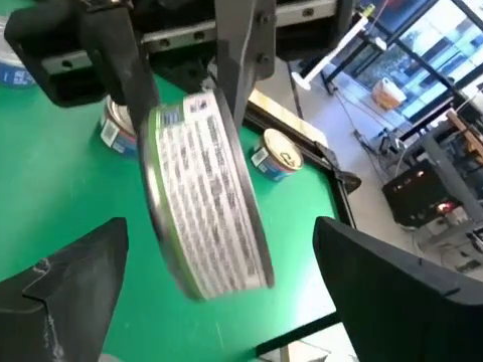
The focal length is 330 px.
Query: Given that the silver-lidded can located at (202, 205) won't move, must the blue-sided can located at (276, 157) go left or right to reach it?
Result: left
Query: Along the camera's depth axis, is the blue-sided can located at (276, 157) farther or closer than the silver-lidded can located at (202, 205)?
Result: farther
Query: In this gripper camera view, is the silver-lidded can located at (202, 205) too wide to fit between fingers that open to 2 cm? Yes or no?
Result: yes
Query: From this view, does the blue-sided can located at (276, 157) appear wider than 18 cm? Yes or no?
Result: no
